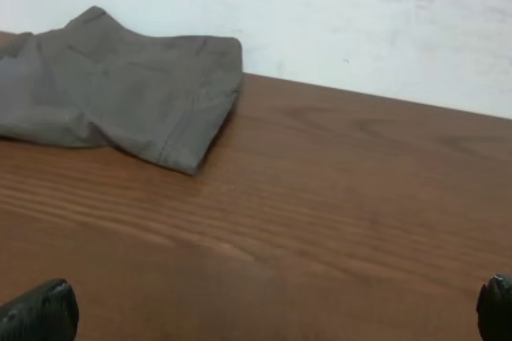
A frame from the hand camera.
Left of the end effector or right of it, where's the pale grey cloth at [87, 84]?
Left, I think.

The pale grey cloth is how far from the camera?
Roughly 46.5 cm from the viewpoint.

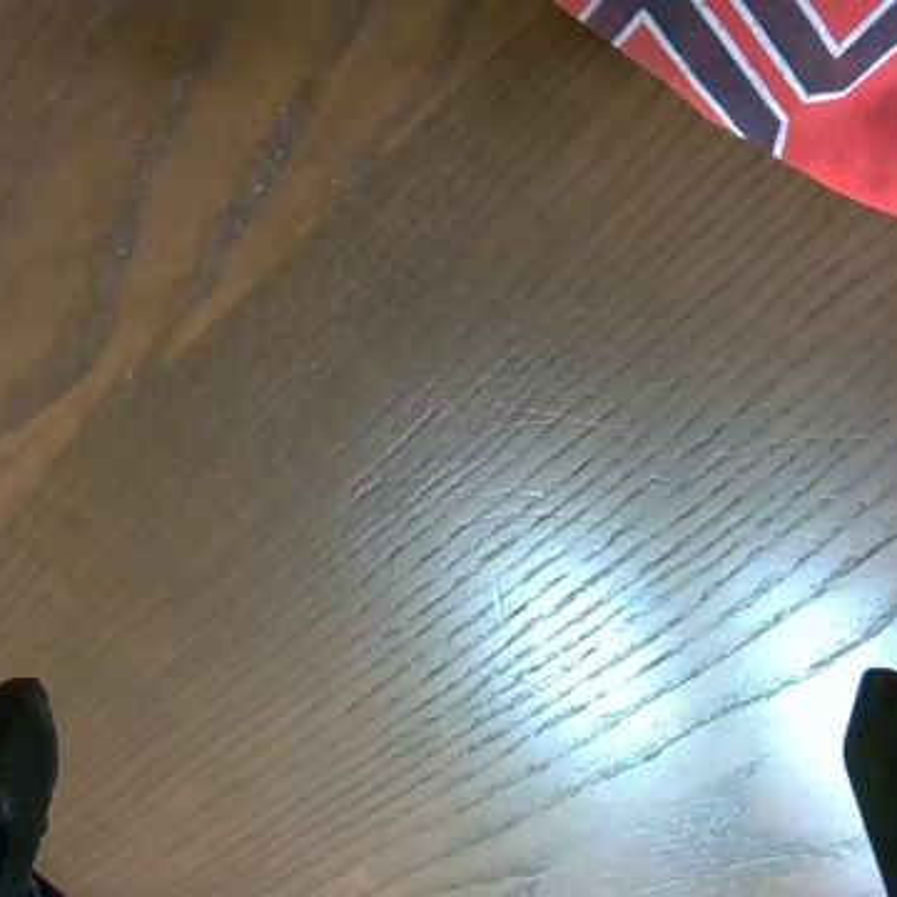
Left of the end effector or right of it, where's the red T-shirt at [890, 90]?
Right, I think.

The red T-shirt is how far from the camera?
Roughly 15.4 cm from the viewpoint.

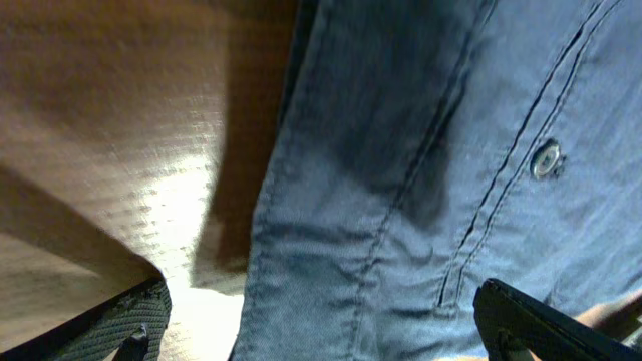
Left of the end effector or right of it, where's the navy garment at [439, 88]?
Right, I think.

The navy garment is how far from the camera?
Roughly 9.8 cm from the viewpoint.

